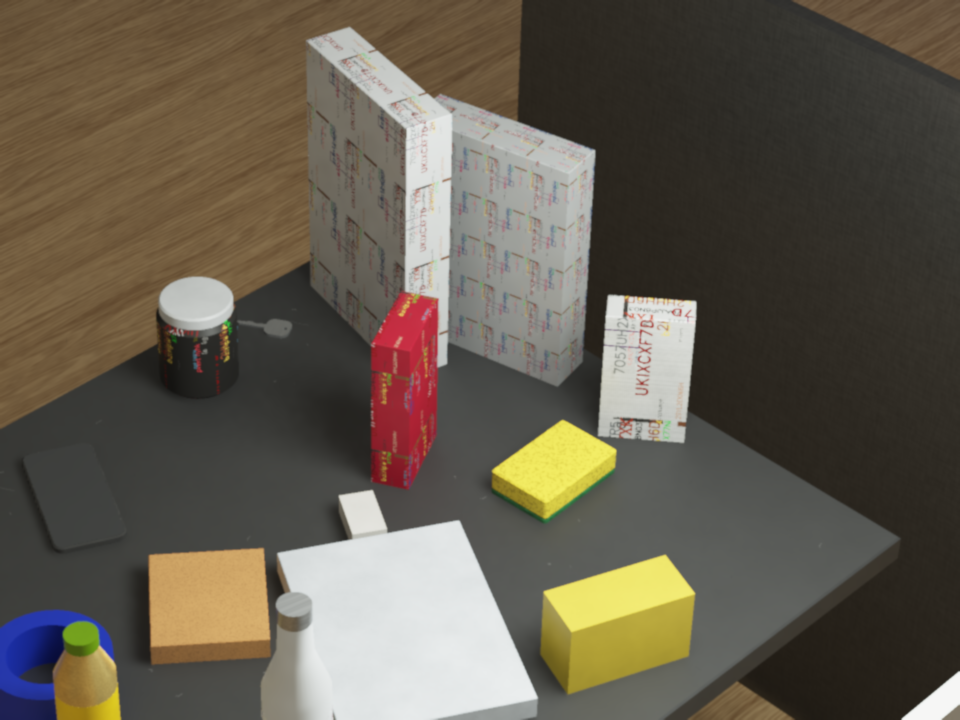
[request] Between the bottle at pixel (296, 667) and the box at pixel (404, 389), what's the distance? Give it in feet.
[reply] Roughly 1.5 feet.
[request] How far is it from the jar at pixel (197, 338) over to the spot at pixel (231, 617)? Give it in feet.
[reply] Just about 1.2 feet.
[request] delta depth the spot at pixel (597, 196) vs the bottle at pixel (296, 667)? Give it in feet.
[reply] Roughly 3.0 feet.
